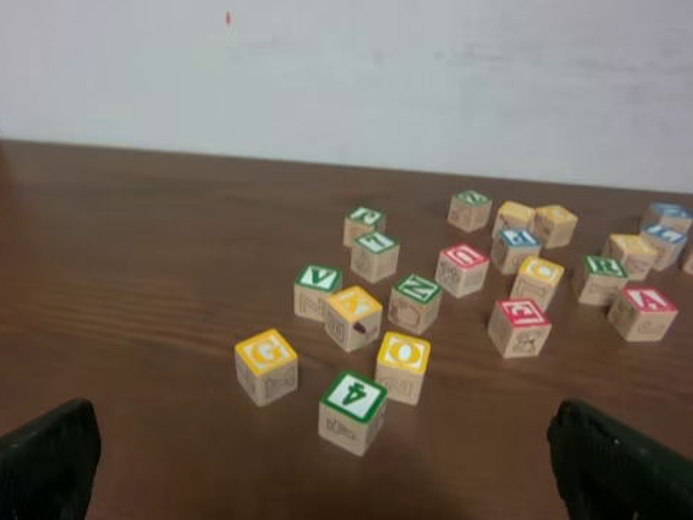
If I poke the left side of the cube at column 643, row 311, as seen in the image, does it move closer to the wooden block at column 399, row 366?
no
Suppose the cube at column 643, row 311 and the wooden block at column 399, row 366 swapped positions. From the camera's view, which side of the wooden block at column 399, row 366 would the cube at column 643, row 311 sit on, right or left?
left
